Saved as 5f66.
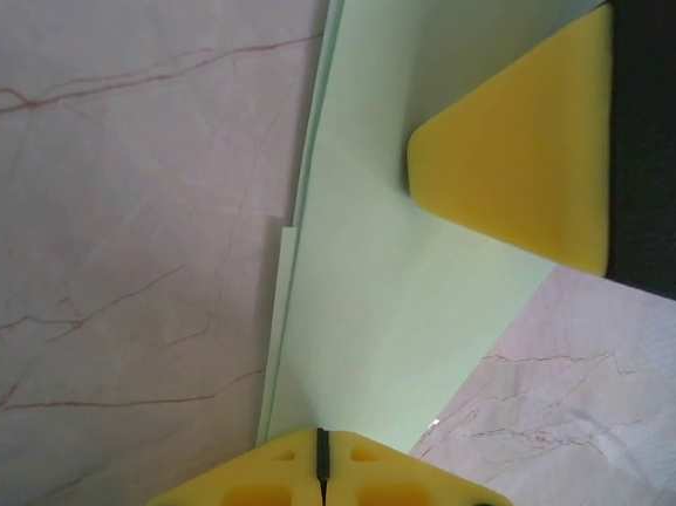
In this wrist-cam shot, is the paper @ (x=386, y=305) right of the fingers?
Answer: Yes
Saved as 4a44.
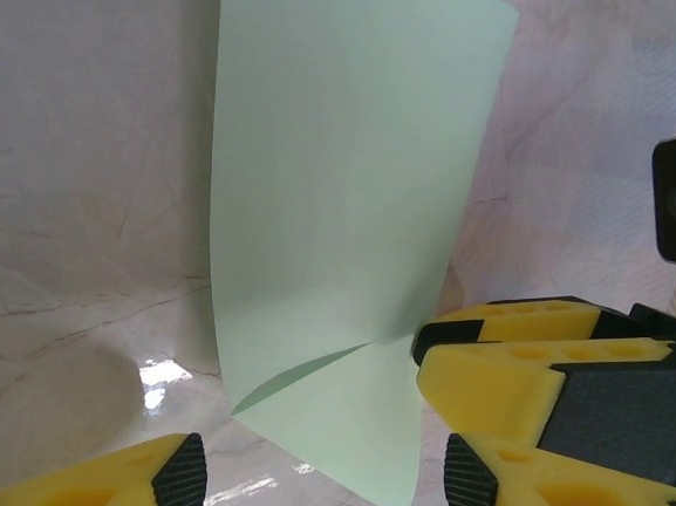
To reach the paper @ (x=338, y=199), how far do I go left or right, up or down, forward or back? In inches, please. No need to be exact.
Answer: right 0 / up 2 / forward 2
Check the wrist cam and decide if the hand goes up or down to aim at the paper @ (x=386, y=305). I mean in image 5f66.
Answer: up
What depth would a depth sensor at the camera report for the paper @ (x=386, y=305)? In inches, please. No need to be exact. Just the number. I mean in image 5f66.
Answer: 4
